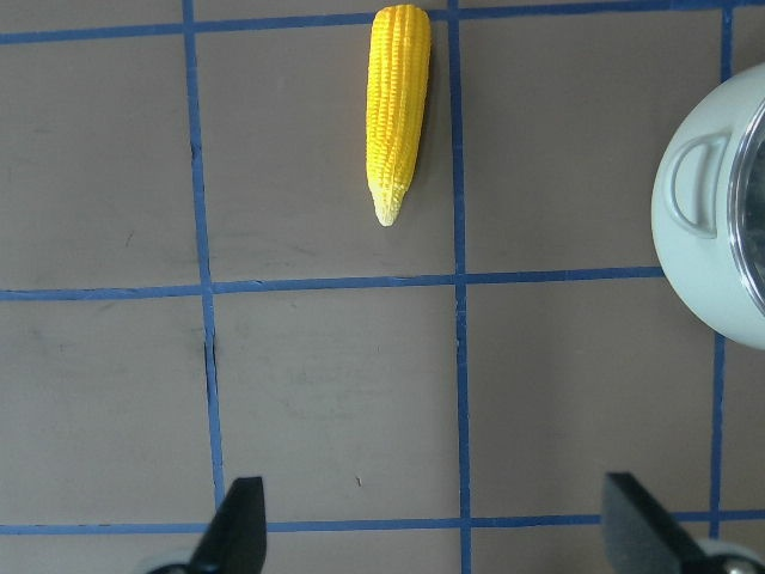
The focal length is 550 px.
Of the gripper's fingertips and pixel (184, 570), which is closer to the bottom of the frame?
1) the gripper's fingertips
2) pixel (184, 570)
2

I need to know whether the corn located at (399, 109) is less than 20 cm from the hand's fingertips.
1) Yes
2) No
2

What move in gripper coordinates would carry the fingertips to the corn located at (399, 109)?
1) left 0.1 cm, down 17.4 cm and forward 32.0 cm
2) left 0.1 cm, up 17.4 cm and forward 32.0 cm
2

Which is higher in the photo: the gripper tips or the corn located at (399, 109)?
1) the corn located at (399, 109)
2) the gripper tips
1

